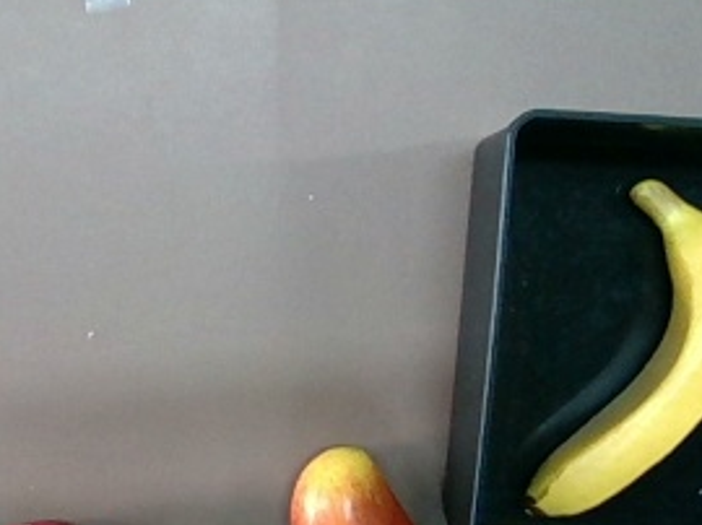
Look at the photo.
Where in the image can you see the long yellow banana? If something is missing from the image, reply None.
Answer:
(664,354)
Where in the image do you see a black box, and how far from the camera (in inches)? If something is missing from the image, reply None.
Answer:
(484,349), 19.3 in
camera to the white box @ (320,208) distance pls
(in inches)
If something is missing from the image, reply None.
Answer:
None
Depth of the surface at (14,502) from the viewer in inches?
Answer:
That's 21.7 in.
